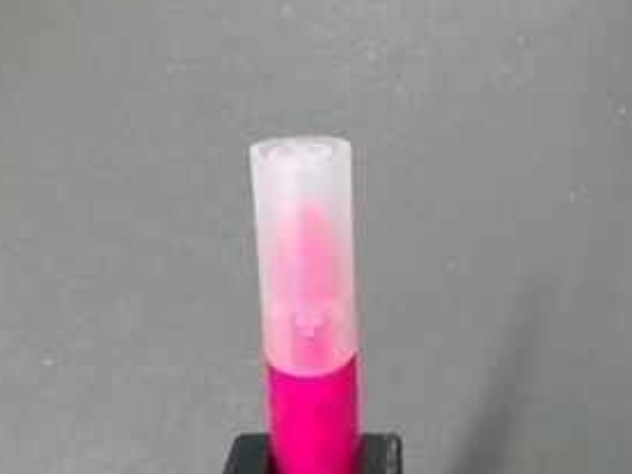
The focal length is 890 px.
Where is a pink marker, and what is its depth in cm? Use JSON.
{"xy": [301, 172], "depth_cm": 13.7}
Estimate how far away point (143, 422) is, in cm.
31.6
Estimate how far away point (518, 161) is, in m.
0.37
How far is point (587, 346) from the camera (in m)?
0.34
